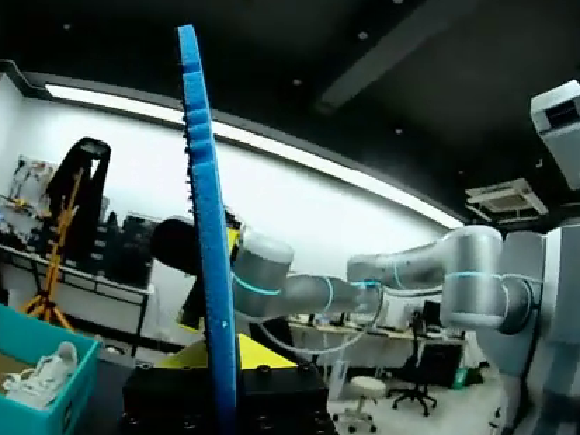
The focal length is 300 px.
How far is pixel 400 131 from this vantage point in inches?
149.39

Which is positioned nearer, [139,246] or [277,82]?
[139,246]

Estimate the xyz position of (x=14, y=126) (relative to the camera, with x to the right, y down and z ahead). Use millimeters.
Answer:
(-3217, -1163, 2288)

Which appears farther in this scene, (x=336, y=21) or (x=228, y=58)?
(x=228, y=58)

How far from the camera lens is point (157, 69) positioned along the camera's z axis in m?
2.79

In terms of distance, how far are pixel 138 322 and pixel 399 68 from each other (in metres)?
3.78

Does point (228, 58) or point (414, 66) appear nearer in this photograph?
point (414, 66)

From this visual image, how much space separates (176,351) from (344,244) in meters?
2.44

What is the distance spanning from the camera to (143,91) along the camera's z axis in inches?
106.20

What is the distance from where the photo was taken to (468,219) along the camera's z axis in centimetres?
455.1

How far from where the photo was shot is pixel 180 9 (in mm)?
2138

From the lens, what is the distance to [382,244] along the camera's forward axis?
4.12 metres

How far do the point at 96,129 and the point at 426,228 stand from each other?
495.0 cm

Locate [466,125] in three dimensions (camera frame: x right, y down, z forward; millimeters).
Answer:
(2313, -1136, 3170)

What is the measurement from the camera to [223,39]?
260.6cm

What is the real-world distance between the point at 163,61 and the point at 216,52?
63.4cm

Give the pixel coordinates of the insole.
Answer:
(214, 302)

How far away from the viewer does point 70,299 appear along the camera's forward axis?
244.1 centimetres
